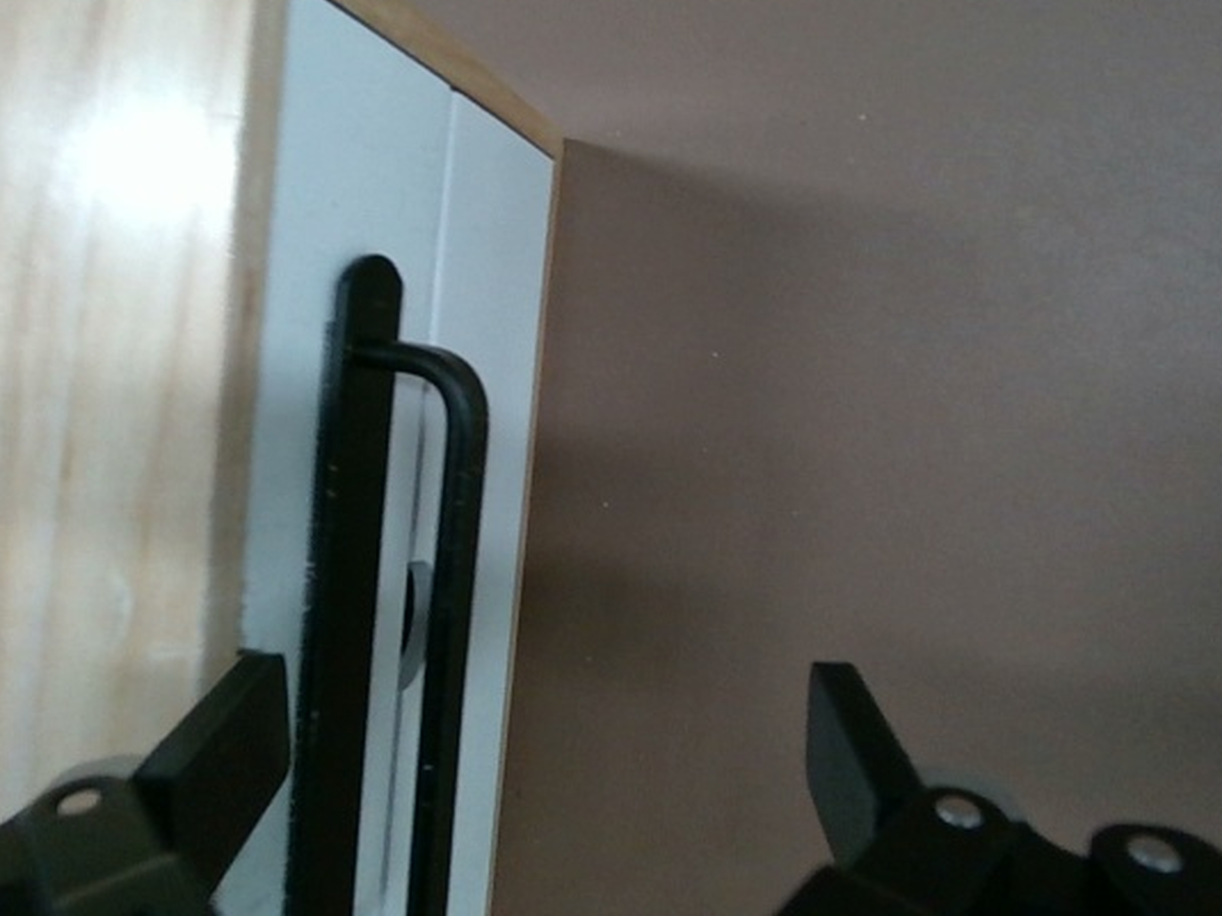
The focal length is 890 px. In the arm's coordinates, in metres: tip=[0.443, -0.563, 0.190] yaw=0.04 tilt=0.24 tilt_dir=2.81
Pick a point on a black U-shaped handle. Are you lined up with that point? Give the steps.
Black U-shaped handle: pixel (366, 357)
Going straight down, the gripper lands at: (693, 529)
Offset right in the image: about -0.053 m
Offset up in the image: about 0.068 m
Image right, in the arm's axes = (cos(yaw), sin(yaw)) = (cos(0.04), sin(0.04)) = (0.999, 0.040)
Image up, in the arm's axes = (-sin(yaw), cos(yaw)) = (-0.040, 0.999)
Move = offset right * image right + offset up * image up = -0.053 * (0.999, 0.040) + 0.068 * (-0.040, 0.999) = (-0.056, 0.066) m
Target = tip + move = (0.443, -0.563) + (-0.056, 0.066) = (0.387, -0.497) m
Length of the move = sqrt((-0.056)^2 + 0.066^2) = 0.087 m
Lined up (within 0.02 m)? 0.087 >= 0.02, so no
